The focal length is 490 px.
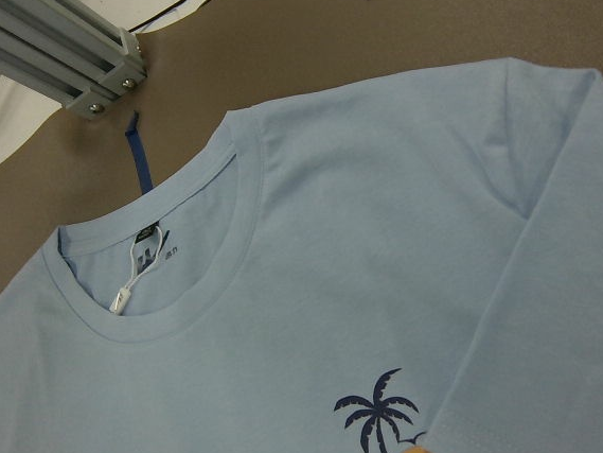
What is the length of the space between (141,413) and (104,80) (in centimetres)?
22.2

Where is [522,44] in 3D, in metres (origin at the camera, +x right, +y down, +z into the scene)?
(0.110, -0.091, 0.241)

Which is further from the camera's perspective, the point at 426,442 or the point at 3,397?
the point at 3,397

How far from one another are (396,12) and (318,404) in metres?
0.219

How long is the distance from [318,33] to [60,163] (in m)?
0.226

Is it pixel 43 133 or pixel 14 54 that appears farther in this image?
pixel 43 133

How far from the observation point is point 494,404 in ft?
0.695

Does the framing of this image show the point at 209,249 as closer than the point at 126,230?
Yes

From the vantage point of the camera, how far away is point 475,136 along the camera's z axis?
24.1 centimetres

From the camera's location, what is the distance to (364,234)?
25.7cm

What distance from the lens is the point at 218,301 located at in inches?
11.38

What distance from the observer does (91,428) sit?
312 millimetres

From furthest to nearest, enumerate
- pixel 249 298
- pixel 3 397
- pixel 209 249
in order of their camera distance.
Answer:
pixel 3 397, pixel 209 249, pixel 249 298

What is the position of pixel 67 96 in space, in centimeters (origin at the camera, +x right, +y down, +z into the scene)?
(-16.5, -9.2, 34.5)

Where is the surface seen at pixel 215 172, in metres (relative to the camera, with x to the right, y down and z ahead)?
(-0.054, -0.034, 0.311)

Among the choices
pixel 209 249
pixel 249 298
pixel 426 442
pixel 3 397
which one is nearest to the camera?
pixel 426 442

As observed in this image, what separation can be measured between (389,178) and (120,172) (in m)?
0.200

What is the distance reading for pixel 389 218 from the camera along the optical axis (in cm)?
25.2

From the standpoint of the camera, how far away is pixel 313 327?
10.18 inches

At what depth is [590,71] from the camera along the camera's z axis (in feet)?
0.732

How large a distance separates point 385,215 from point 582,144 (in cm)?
9.5

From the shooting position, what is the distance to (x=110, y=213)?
346mm

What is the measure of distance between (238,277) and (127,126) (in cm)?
15.3
